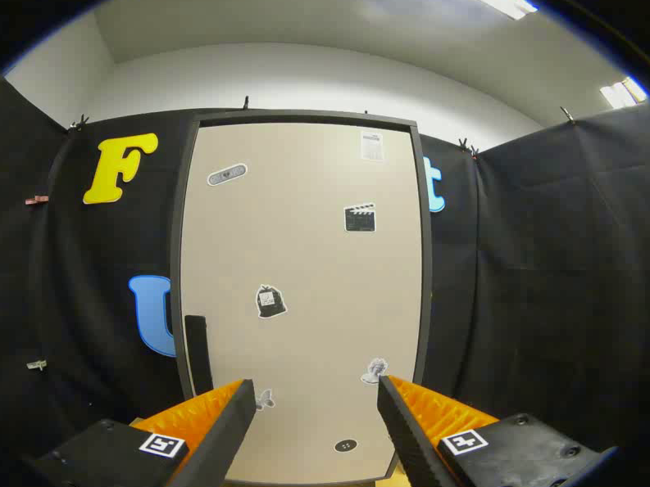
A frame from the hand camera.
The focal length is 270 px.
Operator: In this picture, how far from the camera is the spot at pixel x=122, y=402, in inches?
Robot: Approx. 22.3 inches
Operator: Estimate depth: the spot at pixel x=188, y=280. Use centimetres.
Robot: Approx. 33.2 centimetres
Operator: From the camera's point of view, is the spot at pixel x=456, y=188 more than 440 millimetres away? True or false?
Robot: True
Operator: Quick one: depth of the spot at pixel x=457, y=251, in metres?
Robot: Approx. 1.033 metres
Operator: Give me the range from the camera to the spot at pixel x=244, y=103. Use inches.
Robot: Approx. 33.7 inches
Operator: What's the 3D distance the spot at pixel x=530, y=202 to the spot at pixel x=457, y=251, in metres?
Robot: Approx. 0.406 metres
